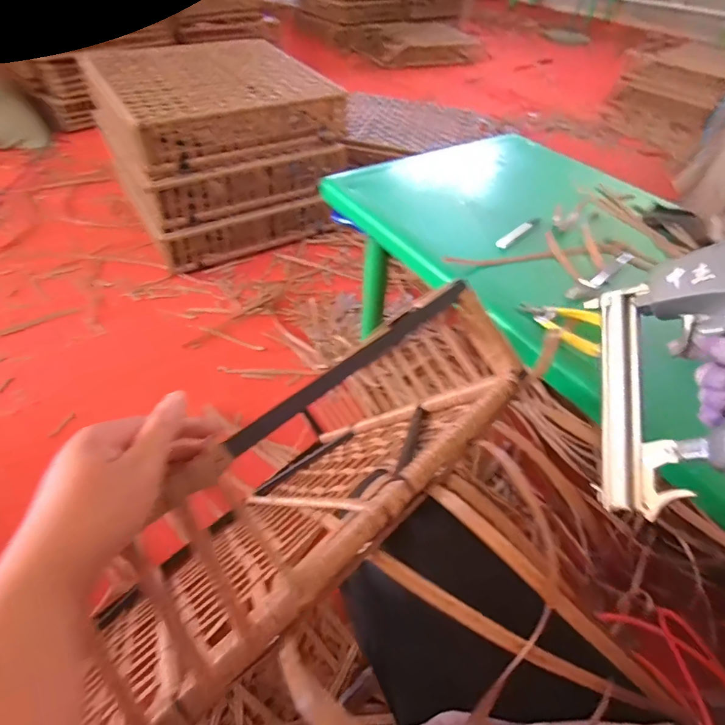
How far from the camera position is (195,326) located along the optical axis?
53.38 inches

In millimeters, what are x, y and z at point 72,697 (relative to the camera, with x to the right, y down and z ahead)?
(-129, 148, 191)

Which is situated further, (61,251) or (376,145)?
(376,145)

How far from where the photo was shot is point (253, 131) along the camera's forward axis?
1.29 metres

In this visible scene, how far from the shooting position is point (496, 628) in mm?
317

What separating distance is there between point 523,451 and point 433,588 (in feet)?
2.48

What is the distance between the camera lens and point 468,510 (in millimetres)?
347

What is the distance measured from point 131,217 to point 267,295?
76.8 cm

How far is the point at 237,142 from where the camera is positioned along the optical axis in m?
1.29

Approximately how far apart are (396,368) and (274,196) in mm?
809

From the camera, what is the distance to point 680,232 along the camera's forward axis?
75.7 centimetres

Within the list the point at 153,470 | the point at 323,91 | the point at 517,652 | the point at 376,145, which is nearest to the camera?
the point at 153,470

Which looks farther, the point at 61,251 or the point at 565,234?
the point at 61,251

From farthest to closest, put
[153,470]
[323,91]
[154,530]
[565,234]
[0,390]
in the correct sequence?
[323,91] > [0,390] > [154,530] > [565,234] > [153,470]

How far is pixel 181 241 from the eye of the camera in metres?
1.40

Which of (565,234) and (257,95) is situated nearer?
(565,234)

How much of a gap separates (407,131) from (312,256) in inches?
36.58

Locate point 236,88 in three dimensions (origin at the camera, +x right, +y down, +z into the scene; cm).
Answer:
(-38.1, -83.2, 130.6)

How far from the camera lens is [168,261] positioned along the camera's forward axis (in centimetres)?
148.7

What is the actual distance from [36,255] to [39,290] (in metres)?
0.21

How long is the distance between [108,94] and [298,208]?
616 mm

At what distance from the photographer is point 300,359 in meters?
1.23

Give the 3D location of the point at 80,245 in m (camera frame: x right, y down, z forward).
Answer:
(-1.045, -0.434, 1.595)
